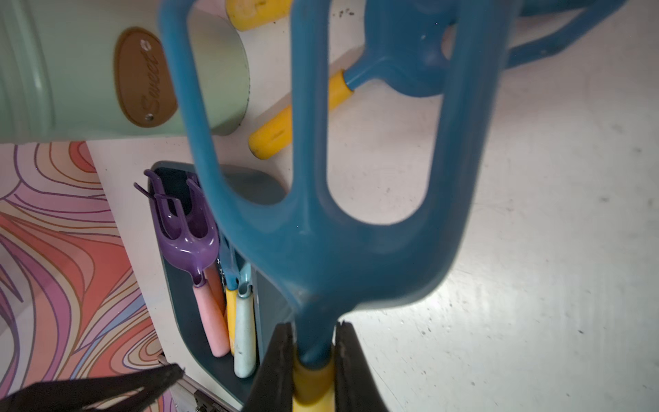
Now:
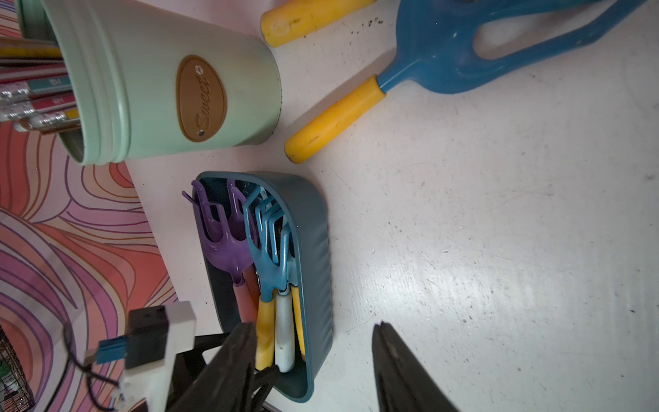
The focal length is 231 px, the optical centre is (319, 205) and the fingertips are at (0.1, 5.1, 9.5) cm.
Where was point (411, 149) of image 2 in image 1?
[378, 153]
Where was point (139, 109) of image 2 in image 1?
[63, 81]
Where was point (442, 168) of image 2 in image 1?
[407, 175]
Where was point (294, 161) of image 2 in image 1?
[258, 156]
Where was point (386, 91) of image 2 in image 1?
[353, 88]
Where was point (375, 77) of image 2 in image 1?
[342, 72]
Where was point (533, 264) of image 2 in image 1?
[491, 279]
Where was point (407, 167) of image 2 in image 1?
[373, 172]
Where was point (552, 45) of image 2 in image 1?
[519, 53]
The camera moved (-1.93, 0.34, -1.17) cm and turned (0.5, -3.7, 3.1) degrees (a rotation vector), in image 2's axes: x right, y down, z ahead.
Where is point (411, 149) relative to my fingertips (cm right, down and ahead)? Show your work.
Match in image 1: (378, 153)
Lens distortion: small
Without the rotation = (378, 153) rotated by (-0.5, 3.7, -3.1) degrees = (391, 151)
Disparity in x = 391 − 411 = -20 px
Pixels from centre = 391 − 319 = 72 px
Depth = (focal length × move right − pixels from centre × move ahead) ÷ disparity = (231 × (-1.93) − 72 × (-1.17)) ÷ (-20) = (-445.83 − (-84.24)) ÷ (-20) = -361.59 ÷ (-20) = 18.1 cm
Right of the camera ≈ 7.2 cm
Down from the camera ≈ -4.1 cm
From the fingertips = (right, down, depth) − fingertips = (7.2, -4.1, 18.1) − (0.1, 5.1, 9.5) = (7.1, -9.2, 8.6) cm
Between the fingers? no
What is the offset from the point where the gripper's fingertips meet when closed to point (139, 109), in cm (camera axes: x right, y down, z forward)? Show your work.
Match in image 1: (63, 81)
Lens distortion: small
Without the rotation = (63, 81) rotated by (-0.5, 3.7, -3.1) degrees = (89, 104)
Disparity in x = 89 − 139 = -50 px
Pixels from centre = 89 − 319 = -230 px
Depth = (focal length × move right − pixels from centre × move ahead) ÷ disparity = (231 × (-1.93) − (-230) × (-1.17)) ÷ (-50) = (-445.83 − 269.1) ÷ (-50) = -714.93 ÷ (-50) = 14.3 cm
Right of the camera ≈ -11.1 cm
Down from the camera ≈ -5.6 cm
From the fingertips = (right, down, depth) − fingertips = (-11.1, -5.6, 14.3) − (0.1, 5.1, 9.5) = (-11.2, -10.7, 4.8) cm
Between the fingers? no
